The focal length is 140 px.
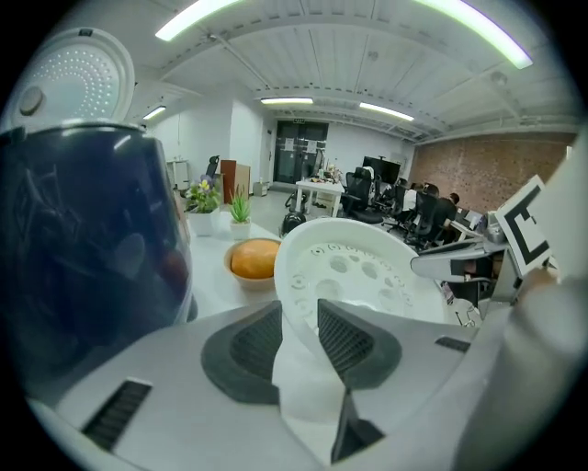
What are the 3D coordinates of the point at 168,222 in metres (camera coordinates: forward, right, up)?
(0.102, -0.122, 0.012)

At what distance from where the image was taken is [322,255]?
0.533 feet

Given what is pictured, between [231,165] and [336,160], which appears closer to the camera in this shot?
[231,165]

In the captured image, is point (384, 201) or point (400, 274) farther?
point (384, 201)

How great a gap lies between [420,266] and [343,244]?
0.105 meters

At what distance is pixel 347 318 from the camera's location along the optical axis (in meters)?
0.072

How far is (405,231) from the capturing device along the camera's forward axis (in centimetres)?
273.4

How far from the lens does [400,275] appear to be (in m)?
0.154

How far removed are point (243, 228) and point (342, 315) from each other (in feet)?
1.029

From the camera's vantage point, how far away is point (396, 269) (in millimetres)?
158

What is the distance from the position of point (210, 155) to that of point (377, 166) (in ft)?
15.528

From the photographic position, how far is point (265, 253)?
221mm

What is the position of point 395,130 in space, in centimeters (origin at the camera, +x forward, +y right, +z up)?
(309.5, 297.1, 318.2)

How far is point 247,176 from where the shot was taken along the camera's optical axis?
127.34 inches

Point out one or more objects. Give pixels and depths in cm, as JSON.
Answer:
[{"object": "tray", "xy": [360, 273], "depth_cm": 15.9}]

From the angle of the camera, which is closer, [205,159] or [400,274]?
[400,274]

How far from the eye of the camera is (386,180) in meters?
3.921

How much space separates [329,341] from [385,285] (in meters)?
0.113
